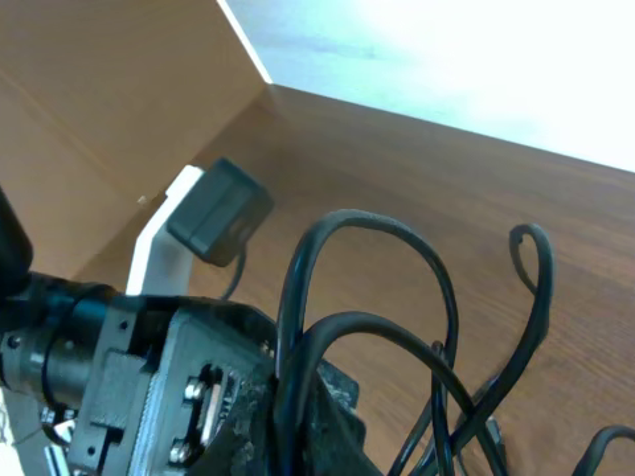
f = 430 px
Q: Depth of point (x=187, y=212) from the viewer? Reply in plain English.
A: Depth: 0.187 meters.
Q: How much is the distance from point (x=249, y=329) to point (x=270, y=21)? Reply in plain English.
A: Around 0.768 meters, point to point.
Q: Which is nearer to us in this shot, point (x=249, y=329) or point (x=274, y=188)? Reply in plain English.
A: That would be point (x=249, y=329).
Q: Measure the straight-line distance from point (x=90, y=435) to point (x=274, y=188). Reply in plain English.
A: About 0.688 meters.
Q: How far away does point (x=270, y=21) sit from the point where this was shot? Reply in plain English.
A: Roughly 0.832 meters.
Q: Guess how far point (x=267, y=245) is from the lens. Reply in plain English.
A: Depth: 0.732 meters.
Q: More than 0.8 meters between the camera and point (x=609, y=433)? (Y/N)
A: N
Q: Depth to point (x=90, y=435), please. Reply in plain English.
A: Roughly 0.145 meters.
